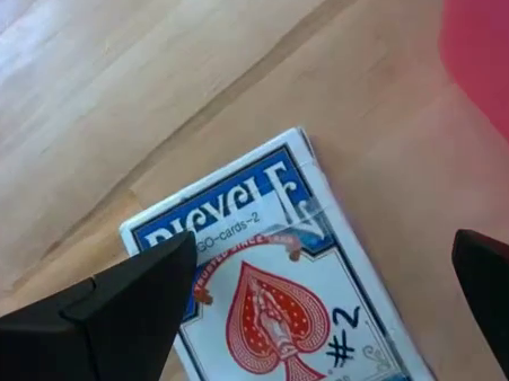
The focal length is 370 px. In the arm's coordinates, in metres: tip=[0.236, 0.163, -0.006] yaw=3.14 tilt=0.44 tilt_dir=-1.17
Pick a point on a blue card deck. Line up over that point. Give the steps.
Blue card deck: at (268, 280)
Where the gripper would land: (328, 245)
Gap right in the image ≈ -0.017 m
Gap up in the image ≈ -0.010 m
Image right, in the arm's axes = (cos(yaw), sin(yaw)) = (cos(3.14), sin(3.14)) = (-1.000, 0.002)
Image up, in the arm's axes = (-sin(yaw), cos(yaw)) = (-0.002, -1.000)
Move = gap right * image right + gap up * image up = -0.017 * (-1.000, 0.002) + (-0.010) * (-0.002, -1.000) = (0.017, 0.010) m
Target = tip + move = (0.236, 0.163) + (0.017, 0.010) = (0.253, 0.173) m
Distance to move = sqrt(0.017^2 + 0.010^2) = 0.01972 m
Lined up before moving (within 0.02 m)? 0.01972 < 0.02, so yes
